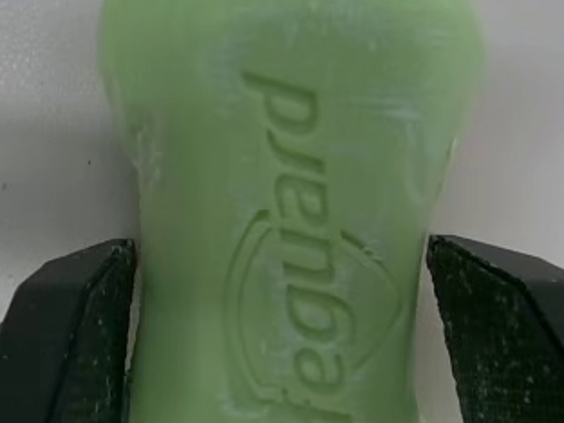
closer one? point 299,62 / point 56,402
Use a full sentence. Depth-wise, of point 299,62 and point 56,402, the nearer is point 56,402.
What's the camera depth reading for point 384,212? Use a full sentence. The distance from the camera to point 384,212 comes out to 87 mm.
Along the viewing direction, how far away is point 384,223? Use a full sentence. Looking through the camera, point 384,223 is about 87 mm away.
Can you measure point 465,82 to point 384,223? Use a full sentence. A straight line from point 465,82 to point 384,223 would be 22 mm long.
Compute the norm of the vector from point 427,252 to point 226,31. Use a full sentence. Measured in 3D, the distance from point 427,252 to point 226,31 is 40 mm.
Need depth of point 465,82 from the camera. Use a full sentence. The camera is separated from point 465,82 by 93 mm.
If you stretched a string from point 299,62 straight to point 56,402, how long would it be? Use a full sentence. Point 56,402 lies at a distance from point 299,62 of about 46 mm.
